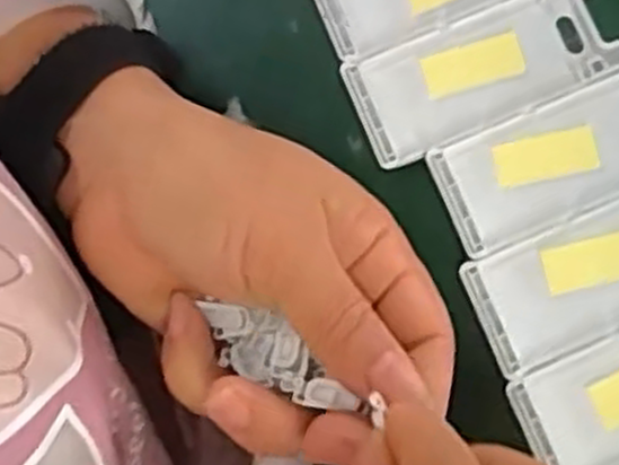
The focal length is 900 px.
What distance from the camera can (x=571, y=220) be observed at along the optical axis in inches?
11.60

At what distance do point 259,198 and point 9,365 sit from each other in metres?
0.072

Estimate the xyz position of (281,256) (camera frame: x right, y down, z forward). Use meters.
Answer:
(-0.007, 0.006, 0.246)

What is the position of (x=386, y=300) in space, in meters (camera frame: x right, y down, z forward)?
(0.023, 0.020, 0.266)

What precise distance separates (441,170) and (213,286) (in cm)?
8.9

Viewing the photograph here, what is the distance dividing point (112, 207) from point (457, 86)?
12.4 cm

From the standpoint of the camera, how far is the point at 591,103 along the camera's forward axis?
29.6cm

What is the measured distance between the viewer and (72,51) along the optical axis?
0.894ft

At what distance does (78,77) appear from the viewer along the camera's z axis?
10.78 inches

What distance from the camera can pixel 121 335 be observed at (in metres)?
0.282

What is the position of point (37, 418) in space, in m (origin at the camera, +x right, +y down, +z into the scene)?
(-0.065, 0.044, 0.235)

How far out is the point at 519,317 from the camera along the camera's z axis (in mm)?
291

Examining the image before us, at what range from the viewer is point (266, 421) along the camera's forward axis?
253 mm

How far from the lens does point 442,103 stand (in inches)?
12.10

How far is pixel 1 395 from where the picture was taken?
232 mm
